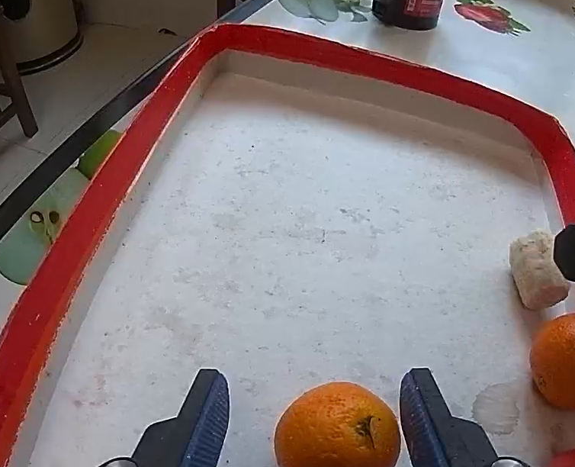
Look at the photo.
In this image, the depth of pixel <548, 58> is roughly 34.8 centimeters.
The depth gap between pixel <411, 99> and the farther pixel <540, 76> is 7.3 centimeters.
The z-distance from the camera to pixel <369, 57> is 24.0 centimeters.
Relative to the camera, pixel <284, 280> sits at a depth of 17.7 centimeters.
